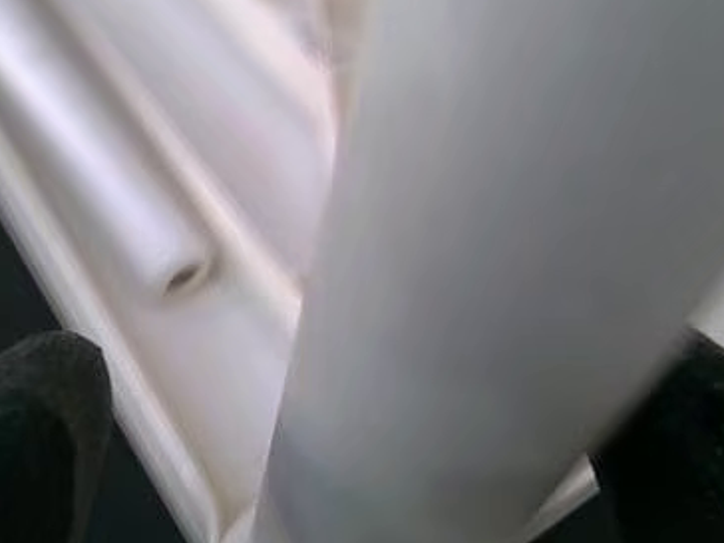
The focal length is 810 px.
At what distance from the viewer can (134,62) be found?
214mm

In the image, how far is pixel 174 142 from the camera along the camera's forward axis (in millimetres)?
197

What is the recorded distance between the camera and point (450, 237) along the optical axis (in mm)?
62

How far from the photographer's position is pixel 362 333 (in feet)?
0.232

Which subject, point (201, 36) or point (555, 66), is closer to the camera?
point (555, 66)

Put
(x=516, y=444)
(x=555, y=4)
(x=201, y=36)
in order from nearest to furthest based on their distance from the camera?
(x=555, y=4) < (x=516, y=444) < (x=201, y=36)

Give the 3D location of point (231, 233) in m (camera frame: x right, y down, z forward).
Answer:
(-0.030, -0.009, 0.184)

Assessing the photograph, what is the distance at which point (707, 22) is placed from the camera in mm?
53

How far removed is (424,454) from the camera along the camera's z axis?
0.074m

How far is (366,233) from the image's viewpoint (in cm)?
6.7

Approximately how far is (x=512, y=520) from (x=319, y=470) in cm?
2.0

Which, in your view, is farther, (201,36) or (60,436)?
(201,36)

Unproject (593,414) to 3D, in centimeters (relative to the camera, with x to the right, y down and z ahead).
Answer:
(2.1, 1.3, 7.8)

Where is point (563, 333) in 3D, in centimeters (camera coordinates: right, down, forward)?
(1.6, 0.5, 6.8)

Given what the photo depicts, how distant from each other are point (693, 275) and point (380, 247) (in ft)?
0.083

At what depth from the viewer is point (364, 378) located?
7.3 cm

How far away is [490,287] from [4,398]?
0.045 meters

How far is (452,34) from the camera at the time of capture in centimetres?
5.7

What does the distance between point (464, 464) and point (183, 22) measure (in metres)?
0.192

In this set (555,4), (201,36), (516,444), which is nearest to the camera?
(555,4)

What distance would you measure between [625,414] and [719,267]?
0.018m

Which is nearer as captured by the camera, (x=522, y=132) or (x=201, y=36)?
(x=522, y=132)
